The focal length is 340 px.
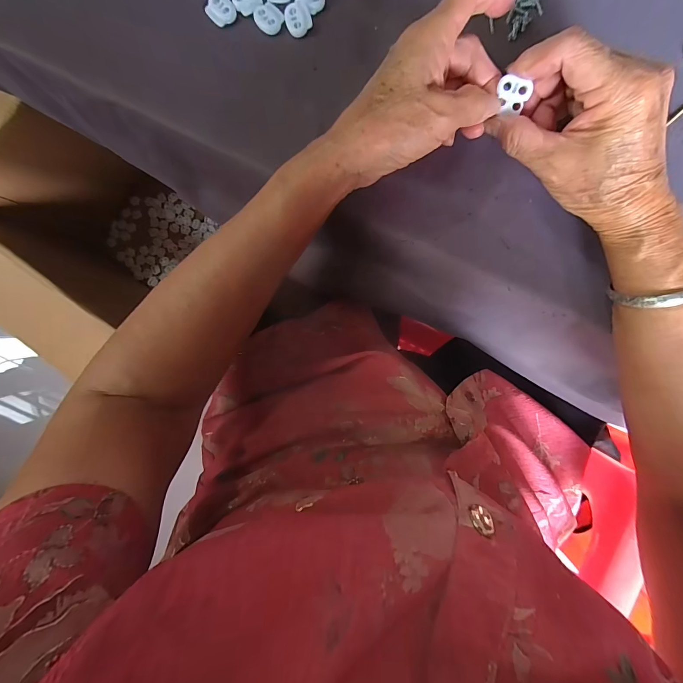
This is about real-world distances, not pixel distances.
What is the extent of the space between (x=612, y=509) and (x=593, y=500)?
20mm

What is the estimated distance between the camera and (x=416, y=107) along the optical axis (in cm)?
18.7

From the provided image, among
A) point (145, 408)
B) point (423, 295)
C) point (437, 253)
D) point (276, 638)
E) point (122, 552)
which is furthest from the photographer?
point (423, 295)

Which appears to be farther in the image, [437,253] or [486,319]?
[486,319]

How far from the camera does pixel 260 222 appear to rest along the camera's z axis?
209 millimetres

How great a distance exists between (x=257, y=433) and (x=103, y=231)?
28.74 inches

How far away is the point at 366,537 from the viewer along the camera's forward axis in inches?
6.02

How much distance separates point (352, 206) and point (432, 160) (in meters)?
0.070

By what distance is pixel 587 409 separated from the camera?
1.086 ft

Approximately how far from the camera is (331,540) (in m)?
0.149

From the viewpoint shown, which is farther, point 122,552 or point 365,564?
point 122,552

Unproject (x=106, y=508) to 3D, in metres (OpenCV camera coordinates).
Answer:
(-0.112, 0.078, 0.172)

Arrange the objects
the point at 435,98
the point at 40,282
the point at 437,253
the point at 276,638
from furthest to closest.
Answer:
the point at 40,282 > the point at 437,253 > the point at 435,98 > the point at 276,638

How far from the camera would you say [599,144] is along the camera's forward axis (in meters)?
0.193

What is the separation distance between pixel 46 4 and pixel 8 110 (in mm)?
416

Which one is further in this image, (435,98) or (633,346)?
(633,346)

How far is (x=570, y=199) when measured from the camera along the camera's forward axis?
0.221 metres

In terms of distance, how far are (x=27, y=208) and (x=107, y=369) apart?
629 mm

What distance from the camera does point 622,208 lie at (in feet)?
0.679

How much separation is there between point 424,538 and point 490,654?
0.049 m

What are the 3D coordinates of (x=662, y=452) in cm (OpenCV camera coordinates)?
(22.7, 7.6, 24.8)

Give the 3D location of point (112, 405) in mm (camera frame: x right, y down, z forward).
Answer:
(-141, 38, 218)

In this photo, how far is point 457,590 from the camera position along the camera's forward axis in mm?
153
